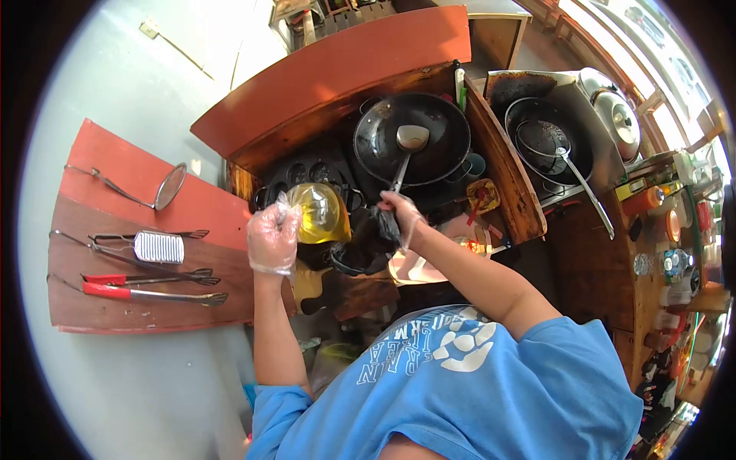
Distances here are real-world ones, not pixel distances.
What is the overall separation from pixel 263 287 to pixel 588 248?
1.66 m

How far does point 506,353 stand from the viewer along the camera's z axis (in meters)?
0.22

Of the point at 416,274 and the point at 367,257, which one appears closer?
the point at 367,257

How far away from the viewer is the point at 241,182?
72.7 centimetres

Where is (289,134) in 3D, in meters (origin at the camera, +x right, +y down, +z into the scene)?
(-0.294, -0.333, 0.671)

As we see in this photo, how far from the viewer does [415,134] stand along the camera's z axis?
658mm

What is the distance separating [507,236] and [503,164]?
24.5cm

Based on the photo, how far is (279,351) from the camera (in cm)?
34.0

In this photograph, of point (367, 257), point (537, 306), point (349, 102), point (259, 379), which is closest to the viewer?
point (537, 306)

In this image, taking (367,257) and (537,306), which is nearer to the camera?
(537,306)

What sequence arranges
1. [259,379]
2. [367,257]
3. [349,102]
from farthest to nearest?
1. [349,102]
2. [367,257]
3. [259,379]

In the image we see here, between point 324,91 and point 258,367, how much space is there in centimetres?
71.3

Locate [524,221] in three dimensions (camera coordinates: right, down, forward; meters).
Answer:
(0.379, -0.043, 0.539)

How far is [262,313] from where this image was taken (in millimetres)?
324

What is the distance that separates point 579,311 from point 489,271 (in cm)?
167.3

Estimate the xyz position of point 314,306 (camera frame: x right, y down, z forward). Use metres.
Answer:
(-0.240, 0.251, 0.808)

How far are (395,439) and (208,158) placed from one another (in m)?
0.92

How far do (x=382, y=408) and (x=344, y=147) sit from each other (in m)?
0.70

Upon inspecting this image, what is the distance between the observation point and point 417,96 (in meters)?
0.62

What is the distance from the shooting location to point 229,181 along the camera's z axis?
653mm

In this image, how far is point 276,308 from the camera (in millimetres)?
335

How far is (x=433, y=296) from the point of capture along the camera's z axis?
0.63 meters
